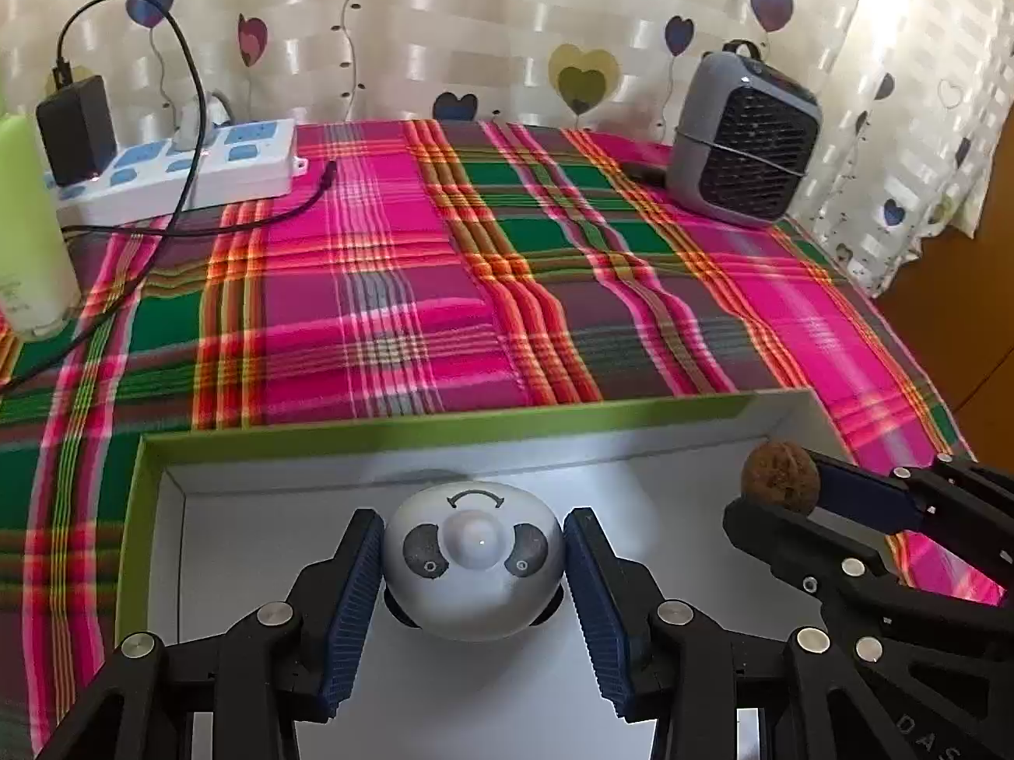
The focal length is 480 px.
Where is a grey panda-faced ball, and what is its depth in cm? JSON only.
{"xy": [471, 552], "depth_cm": 10.2}
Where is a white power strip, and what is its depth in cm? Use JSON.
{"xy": [250, 159], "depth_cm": 23.1}
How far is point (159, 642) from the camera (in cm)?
6.4
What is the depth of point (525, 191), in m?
0.290
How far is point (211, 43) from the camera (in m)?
0.271
